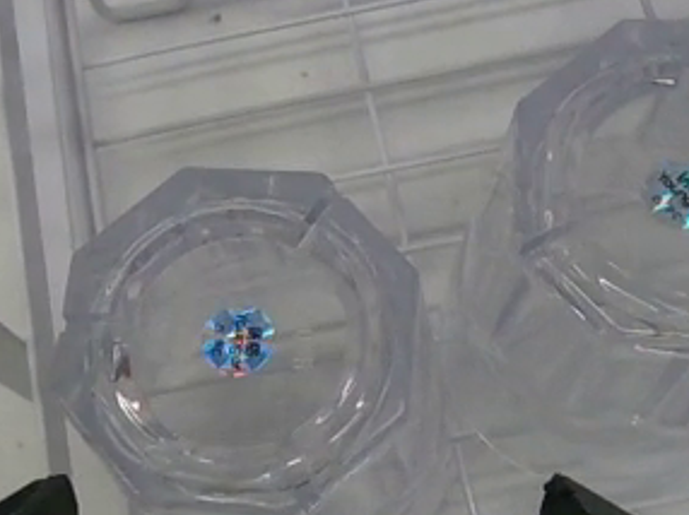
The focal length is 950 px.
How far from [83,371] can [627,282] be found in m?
0.10

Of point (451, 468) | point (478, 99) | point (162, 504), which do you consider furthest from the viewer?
point (478, 99)

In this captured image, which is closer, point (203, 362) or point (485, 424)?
point (203, 362)

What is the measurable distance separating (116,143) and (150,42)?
42 millimetres

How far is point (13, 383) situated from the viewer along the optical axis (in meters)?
0.20

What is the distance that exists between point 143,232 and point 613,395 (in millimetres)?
92

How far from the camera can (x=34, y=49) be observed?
0.914 feet

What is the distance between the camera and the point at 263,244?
168 mm

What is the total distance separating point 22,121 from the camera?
0.735 ft

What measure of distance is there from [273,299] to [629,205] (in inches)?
2.56

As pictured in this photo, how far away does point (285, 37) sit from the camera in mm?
346

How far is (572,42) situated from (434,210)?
0.257 feet

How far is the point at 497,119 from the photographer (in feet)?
1.08

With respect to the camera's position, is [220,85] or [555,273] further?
[220,85]

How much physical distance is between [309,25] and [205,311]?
0.20 meters

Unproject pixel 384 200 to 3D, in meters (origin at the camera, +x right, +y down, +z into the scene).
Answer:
(0.013, -0.018, 0.319)

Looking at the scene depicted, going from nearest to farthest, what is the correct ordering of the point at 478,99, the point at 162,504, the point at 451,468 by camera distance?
the point at 162,504, the point at 451,468, the point at 478,99

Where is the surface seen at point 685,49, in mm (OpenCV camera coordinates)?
(61, -37, 178)

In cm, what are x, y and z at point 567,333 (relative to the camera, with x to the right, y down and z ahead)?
(3.9, 1.4, 16.9)

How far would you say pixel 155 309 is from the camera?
16.6 cm

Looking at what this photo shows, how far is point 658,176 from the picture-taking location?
0.17 metres

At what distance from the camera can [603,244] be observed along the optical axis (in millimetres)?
169

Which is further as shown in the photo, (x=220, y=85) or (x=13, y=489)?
(x=220, y=85)
